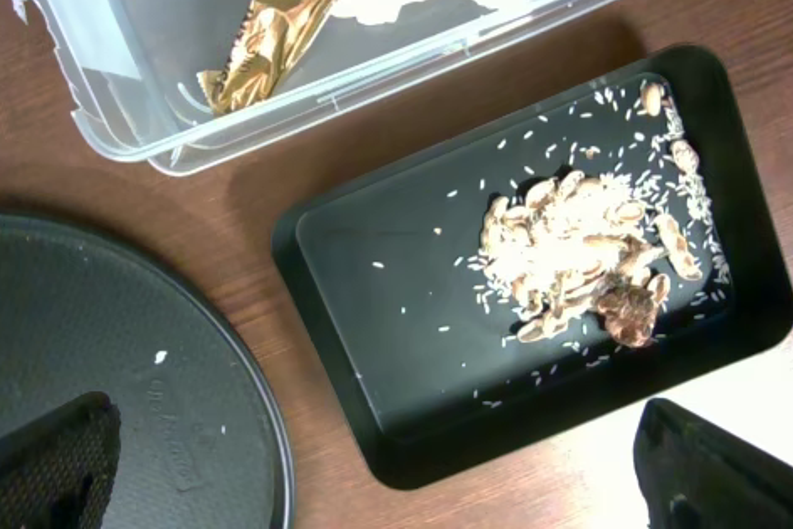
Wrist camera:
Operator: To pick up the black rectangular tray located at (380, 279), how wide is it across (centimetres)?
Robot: 18.9 cm
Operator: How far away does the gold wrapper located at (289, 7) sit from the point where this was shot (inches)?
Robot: 11.2 in
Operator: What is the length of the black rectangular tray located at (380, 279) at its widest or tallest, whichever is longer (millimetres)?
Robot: 274 mm
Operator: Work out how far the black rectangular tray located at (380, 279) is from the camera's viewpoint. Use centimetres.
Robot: 34.7 cm
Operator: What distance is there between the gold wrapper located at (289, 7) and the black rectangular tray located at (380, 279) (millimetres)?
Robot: 168 mm
